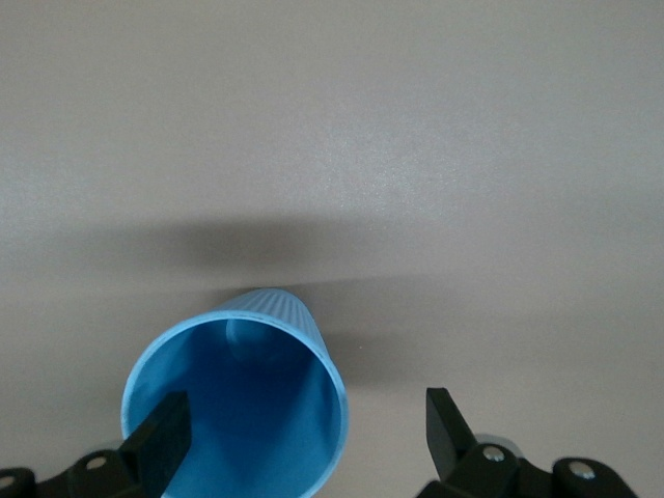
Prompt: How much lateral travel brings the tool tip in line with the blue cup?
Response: 1.5 inches left

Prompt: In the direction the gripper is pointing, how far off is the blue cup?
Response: 3.1 inches

